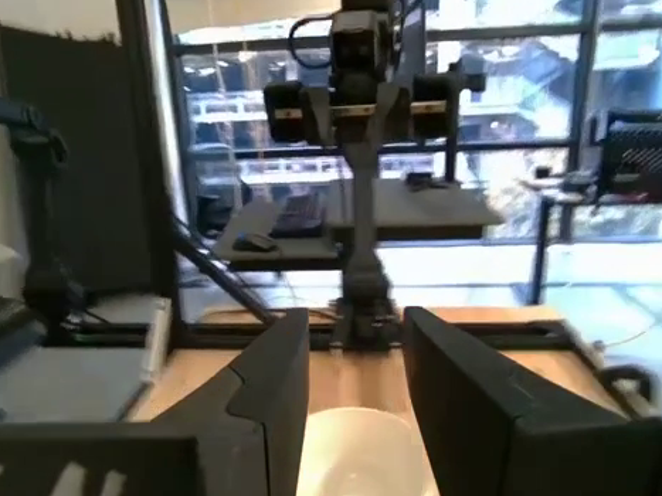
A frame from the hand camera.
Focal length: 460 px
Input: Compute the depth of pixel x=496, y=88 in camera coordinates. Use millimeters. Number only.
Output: 4007
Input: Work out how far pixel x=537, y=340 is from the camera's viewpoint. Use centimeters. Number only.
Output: 86.9
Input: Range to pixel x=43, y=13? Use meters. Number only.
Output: 3.183
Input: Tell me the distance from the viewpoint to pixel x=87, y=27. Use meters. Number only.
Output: 3.311
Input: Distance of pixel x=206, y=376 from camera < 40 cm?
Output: Nope
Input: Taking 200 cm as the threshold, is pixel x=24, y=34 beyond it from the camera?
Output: Yep
